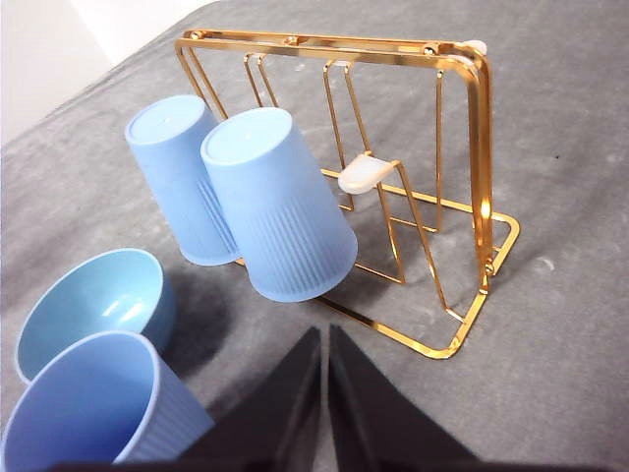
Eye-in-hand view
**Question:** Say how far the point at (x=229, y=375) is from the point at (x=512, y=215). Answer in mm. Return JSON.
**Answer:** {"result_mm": 245}

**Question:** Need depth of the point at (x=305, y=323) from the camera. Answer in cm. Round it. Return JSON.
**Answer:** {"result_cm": 33}

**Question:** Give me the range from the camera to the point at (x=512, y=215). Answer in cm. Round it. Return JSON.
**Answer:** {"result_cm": 34}

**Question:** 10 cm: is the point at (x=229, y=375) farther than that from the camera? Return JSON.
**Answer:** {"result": true}

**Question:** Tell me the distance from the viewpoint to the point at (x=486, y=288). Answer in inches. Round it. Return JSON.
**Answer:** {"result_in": 12}

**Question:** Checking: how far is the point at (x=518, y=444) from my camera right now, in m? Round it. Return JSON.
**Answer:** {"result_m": 0.24}

